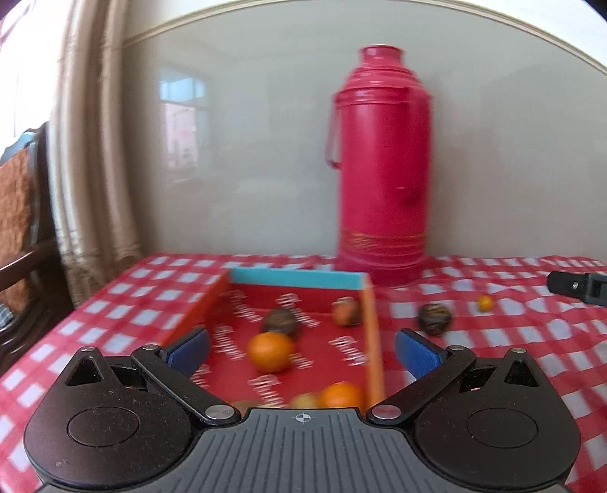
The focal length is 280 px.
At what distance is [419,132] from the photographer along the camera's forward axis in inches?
11.50

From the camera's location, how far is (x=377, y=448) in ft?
0.160

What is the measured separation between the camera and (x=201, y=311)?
0.900 feet

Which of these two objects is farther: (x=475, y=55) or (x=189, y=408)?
(x=475, y=55)

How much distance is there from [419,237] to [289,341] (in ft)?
0.833

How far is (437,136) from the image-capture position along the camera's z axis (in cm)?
45.3

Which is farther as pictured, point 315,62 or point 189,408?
point 315,62

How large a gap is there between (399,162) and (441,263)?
0.224 meters

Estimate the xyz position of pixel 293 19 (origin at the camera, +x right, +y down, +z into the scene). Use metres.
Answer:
(-0.018, -0.475, 0.404)

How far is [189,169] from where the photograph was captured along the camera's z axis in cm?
54.5

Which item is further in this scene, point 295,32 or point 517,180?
point 517,180

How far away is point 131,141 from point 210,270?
38.8 cm

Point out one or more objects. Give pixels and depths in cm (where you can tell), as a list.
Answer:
- dark wrinkled fruit (434,319): 29.1 cm
- brownish fruit (346,312): 31.2 cm
- wooden chair (19,228)
- tall red thermos (381,167): 34.9 cm
- dark round fruit (282,321): 28.8 cm
- curtain (87,152): 44.5 cm

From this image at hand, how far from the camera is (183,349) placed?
0.104 meters

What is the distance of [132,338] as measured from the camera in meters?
0.292

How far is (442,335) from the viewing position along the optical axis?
0.958ft

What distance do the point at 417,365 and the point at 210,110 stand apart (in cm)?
57.2

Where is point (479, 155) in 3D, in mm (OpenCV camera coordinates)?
(347, -209, 449)
